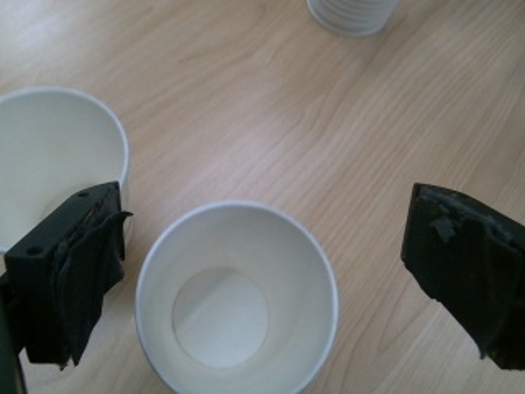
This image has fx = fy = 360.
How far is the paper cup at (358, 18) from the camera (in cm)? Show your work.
Real size ≈ 6.3 cm
Edges: (314, 18), (389, 18)
Size in the image = 389 − 314 = 75 px
Depth = focal length × real size ÷ size in the image = 360 × 6.3 ÷ 75 = 30.2 cm
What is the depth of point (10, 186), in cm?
17.2
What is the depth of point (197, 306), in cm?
19.9
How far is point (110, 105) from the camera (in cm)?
24.8
